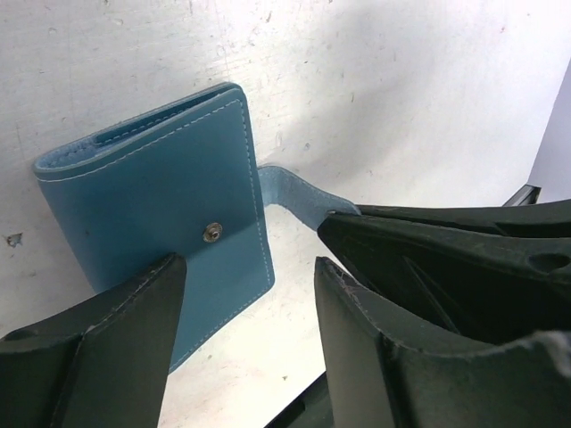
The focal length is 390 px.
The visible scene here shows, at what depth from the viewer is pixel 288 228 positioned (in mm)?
211

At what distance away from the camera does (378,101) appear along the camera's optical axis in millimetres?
224

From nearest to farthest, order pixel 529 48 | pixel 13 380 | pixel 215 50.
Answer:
pixel 13 380
pixel 215 50
pixel 529 48

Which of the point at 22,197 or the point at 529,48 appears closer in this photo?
the point at 22,197

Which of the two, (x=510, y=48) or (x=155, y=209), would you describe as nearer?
(x=155, y=209)

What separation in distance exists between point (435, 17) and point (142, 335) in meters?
0.237

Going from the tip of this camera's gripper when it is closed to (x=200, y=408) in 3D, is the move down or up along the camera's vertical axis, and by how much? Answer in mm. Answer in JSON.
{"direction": "down", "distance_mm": 94}

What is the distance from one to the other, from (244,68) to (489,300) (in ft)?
0.391

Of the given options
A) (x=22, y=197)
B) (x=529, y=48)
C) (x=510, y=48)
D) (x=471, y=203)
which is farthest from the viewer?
(x=471, y=203)

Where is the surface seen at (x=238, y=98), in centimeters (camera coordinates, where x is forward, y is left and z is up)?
(14.2, 1.7, 4.3)

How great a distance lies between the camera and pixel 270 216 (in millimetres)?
196

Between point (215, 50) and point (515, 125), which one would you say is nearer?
point (215, 50)

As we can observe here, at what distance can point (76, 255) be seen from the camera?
122mm

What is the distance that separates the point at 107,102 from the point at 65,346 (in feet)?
0.277

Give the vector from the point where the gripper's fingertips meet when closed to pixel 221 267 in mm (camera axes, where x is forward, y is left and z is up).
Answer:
(15, 12, -4)

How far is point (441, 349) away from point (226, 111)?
105mm

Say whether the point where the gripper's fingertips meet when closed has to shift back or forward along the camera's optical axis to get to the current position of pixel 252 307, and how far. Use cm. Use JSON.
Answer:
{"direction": "forward", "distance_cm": 6.7}

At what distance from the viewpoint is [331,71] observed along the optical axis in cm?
18.7

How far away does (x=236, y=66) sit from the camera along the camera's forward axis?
0.148m

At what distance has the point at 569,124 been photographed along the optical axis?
20.47 inches

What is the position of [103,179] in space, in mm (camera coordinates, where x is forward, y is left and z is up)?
(112, 55, 10)

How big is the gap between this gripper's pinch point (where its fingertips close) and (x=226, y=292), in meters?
0.031

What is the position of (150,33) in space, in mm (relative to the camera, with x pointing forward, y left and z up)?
(120, 43, 57)

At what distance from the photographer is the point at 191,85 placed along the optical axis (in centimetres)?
13.7

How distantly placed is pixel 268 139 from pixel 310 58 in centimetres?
4.1

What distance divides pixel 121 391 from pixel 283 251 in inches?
5.43

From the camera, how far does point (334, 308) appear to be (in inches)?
4.21
